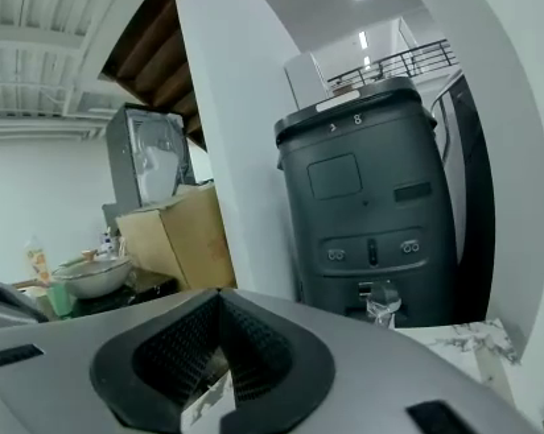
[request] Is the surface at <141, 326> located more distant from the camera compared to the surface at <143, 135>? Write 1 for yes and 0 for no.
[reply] 0
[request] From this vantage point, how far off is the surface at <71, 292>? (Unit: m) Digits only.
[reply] 0.44
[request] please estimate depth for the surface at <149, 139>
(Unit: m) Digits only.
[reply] 1.25
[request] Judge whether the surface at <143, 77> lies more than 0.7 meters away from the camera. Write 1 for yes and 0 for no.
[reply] 1
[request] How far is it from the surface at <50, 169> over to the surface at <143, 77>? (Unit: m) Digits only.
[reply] 1.80
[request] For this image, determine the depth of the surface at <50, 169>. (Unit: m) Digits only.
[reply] 1.57
